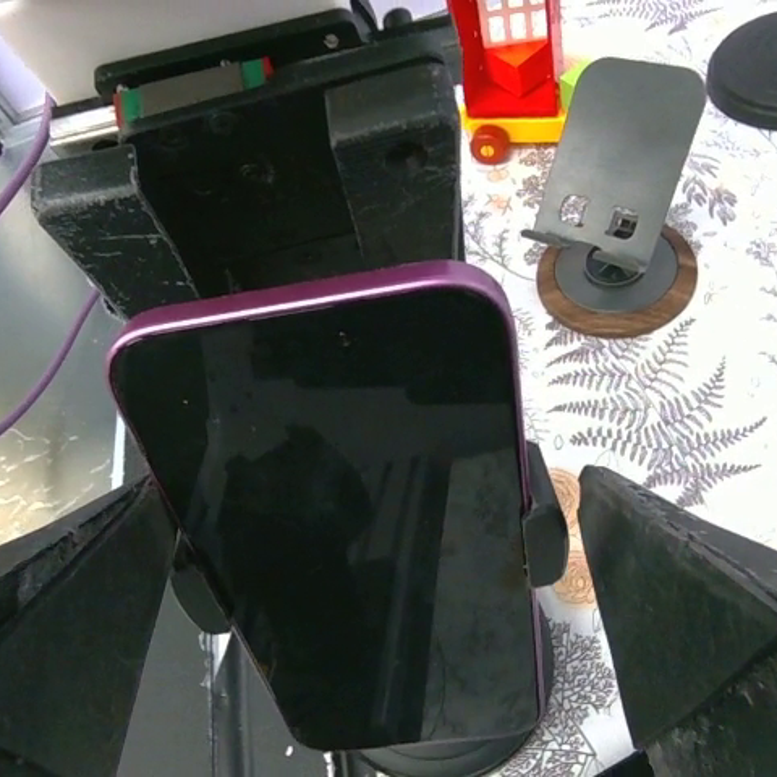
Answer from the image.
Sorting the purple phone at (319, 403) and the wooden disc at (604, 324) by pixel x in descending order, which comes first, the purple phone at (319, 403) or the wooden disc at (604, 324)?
The wooden disc

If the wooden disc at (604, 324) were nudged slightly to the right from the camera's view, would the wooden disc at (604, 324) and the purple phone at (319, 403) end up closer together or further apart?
Further apart

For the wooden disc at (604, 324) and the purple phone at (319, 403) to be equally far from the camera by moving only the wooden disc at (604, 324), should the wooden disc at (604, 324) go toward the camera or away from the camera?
Toward the camera

